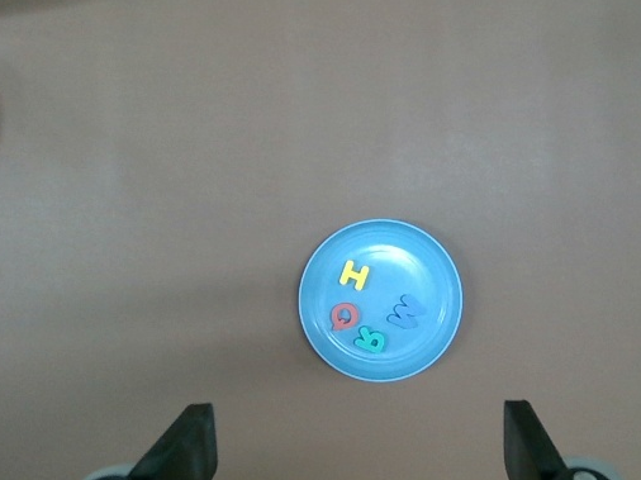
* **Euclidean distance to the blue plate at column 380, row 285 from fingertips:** 17.5 in.
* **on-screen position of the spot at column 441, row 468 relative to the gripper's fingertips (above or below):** Below.
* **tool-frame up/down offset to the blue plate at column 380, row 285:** Down 2.4 in.
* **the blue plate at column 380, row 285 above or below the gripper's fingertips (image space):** Above.
